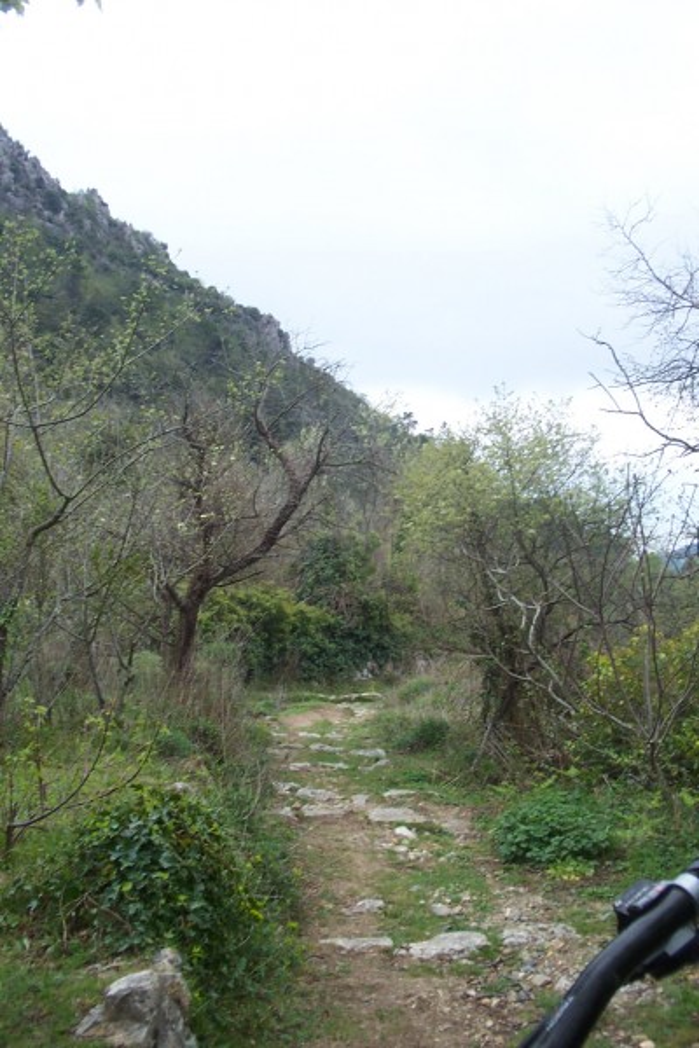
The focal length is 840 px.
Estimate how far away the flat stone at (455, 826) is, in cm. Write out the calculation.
Edges: (440, 826), (470, 829)
Real span ≈ 28.8 cm
Span in pixels = √((470 - 440)² + (829 - 826)²) = 30 px
Depth = focal length · real span / span in pixels = 840 · 28.8 / 30 = 806.4 cm
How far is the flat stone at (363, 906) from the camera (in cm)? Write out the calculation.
Edges: (346, 909), (385, 906)
Real span ≈ 27.9 cm
Span in pixels = √((385 - 346)² + (909 - 906)²) = 39 px
Depth = focal length · real span / span in pixels = 840 · 27.9 / 39 = 600.9 cm
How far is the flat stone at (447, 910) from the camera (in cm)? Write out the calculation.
Edges: (430, 908), (463, 911)
Real span ≈ 22.6 cm
Span in pixels = √((463 - 430)² + (911 - 908)²) = 33 px
Depth = focal length · real span / span in pixels = 840 · 22.6 / 33 = 575.3 cm
